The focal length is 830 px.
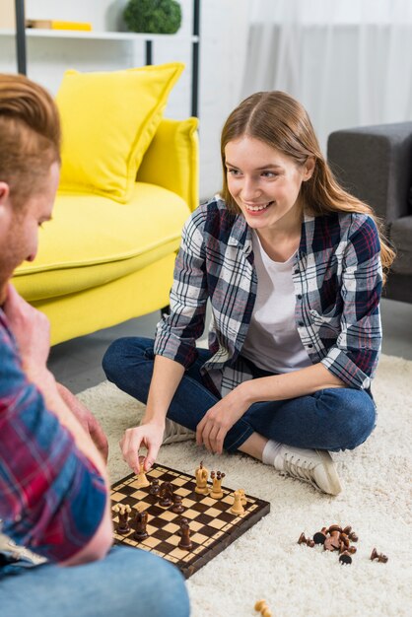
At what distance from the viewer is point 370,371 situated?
1805mm

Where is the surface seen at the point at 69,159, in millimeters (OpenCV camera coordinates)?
(-447, -489, 2713)

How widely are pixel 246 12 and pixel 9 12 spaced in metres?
1.99

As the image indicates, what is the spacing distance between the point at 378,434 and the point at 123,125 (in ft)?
4.33

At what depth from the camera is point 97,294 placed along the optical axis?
8.09ft

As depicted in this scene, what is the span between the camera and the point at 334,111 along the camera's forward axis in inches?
184

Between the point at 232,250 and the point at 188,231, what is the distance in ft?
0.38

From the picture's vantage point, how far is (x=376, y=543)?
5.11 ft

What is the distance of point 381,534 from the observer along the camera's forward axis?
5.22 ft

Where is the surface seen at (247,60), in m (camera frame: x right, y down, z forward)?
(0.25, -1.48, 4.93)

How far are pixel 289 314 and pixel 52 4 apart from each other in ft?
8.54

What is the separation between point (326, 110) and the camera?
15.4ft

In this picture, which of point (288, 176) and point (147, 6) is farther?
point (147, 6)

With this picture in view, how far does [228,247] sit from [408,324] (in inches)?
50.8

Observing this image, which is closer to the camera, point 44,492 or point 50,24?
point 44,492

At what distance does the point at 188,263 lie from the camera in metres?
1.90

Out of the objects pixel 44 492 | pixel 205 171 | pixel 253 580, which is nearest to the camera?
pixel 44 492

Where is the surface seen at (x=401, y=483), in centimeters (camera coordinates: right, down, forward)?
(42, 38, 179)

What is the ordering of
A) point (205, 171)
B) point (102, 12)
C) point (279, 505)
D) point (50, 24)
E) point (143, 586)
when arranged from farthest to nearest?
point (205, 171) → point (102, 12) → point (50, 24) → point (279, 505) → point (143, 586)

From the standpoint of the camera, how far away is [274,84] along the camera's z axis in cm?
487

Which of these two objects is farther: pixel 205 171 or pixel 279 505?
pixel 205 171

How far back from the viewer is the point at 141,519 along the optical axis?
4.94ft

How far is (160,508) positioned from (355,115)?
3.46 meters
